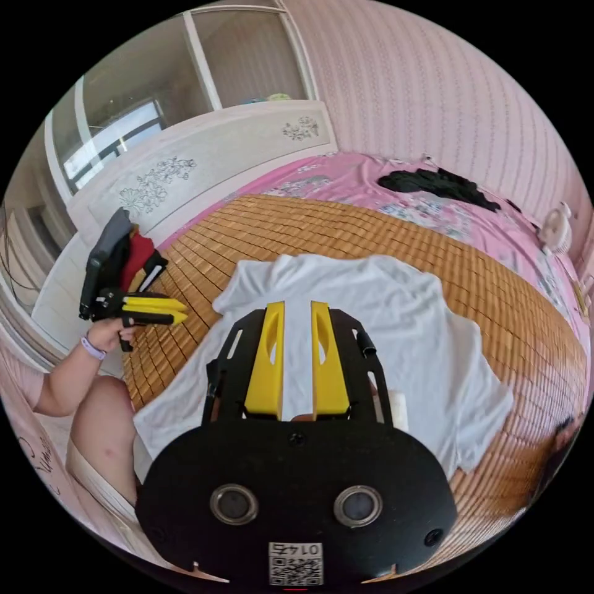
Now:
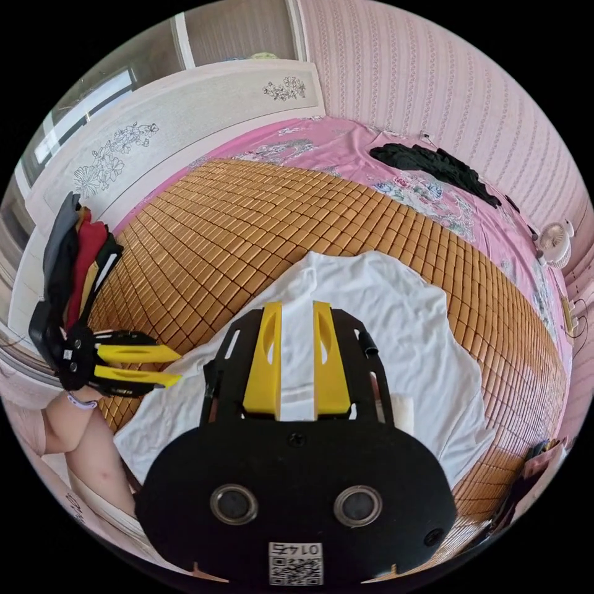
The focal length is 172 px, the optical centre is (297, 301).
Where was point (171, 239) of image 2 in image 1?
[214, 256]
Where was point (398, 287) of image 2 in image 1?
[398, 278]
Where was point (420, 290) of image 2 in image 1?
[416, 278]
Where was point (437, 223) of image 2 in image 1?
[436, 231]
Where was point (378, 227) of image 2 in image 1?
[384, 239]
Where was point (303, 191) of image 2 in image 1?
[322, 218]
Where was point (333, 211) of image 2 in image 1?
[347, 231]
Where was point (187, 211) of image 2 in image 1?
[226, 235]
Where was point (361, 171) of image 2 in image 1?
[370, 198]
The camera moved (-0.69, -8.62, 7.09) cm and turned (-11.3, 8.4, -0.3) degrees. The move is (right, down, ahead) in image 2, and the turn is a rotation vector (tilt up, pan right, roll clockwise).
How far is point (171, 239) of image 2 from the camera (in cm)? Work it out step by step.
Same point in image 1: (214, 256)
Lens distortion: too large to triangulate
Depth by eye ~ 36.8 cm
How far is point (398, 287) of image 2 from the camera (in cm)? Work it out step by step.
Same point in image 1: (398, 278)
Lens distortion: too large to triangulate
Depth by eye ~ 26.1 cm
